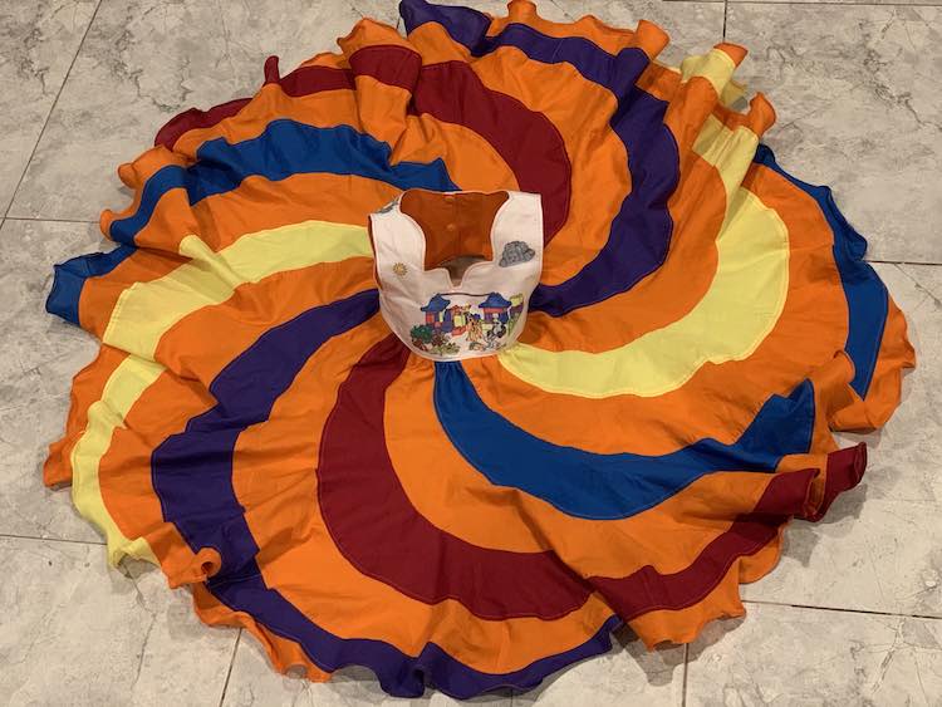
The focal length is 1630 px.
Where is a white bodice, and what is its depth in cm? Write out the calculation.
Position in the image: (465, 300)
Opposite edges: (379, 303), (541, 261)
Size in the image = sqrt((541 - 379)^2 + (303 - 261)^2) = 167 px
Physical size ≈ 23.5 cm
Distance = focal length * physical size / size in the image = 1630 * 23.5 / 167 = 229.4 cm
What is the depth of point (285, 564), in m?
2.25
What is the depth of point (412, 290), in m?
2.28
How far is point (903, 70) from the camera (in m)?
2.73
